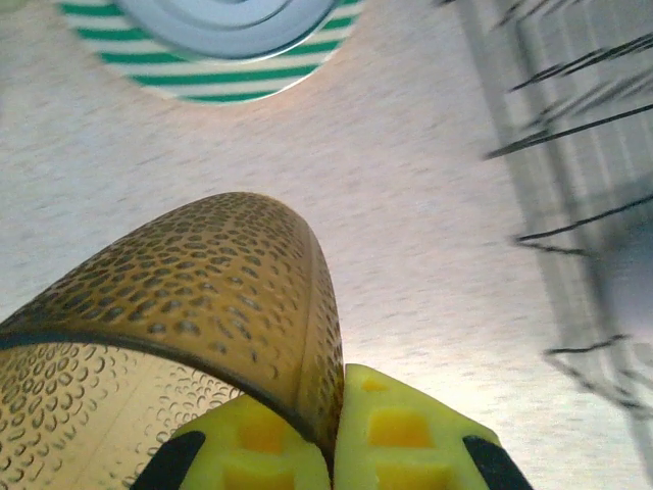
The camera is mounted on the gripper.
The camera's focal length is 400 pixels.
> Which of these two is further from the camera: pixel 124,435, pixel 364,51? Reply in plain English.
Of pixel 124,435 and pixel 364,51, the one with the larger depth is pixel 364,51.
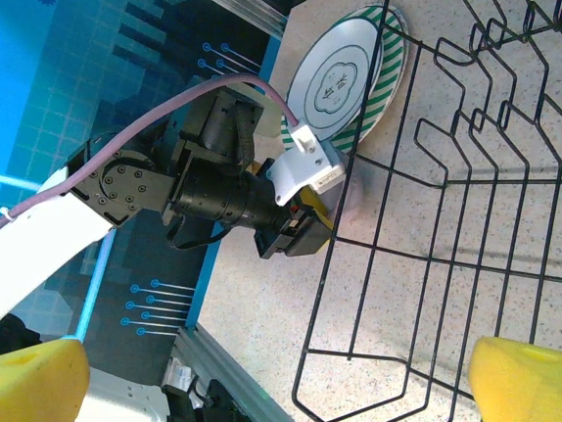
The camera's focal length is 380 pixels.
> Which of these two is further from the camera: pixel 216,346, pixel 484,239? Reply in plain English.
Of pixel 216,346 and pixel 484,239, the one with the larger depth is pixel 216,346.
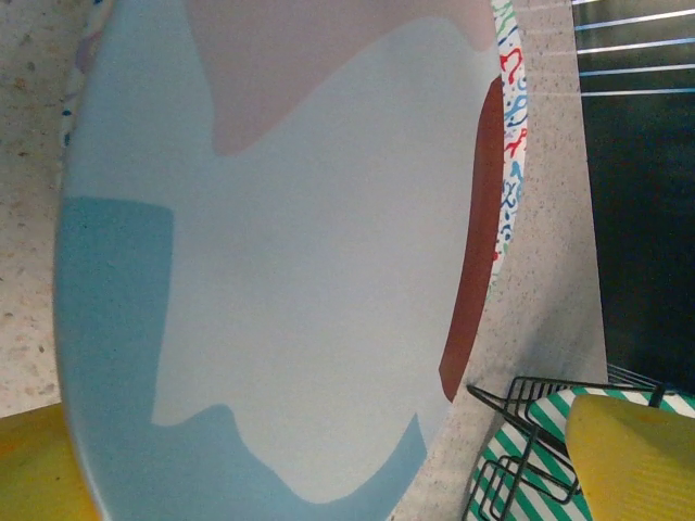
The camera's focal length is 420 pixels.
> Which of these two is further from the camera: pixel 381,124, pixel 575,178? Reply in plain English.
Of pixel 381,124 and pixel 575,178, the one with the larger depth is pixel 575,178.
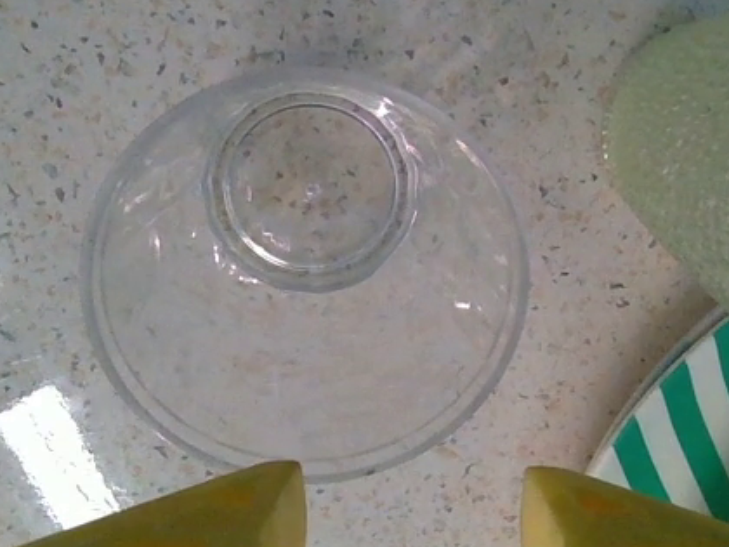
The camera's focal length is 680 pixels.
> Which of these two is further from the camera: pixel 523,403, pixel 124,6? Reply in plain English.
Of pixel 523,403 and pixel 124,6, the one with the larger depth is pixel 523,403.
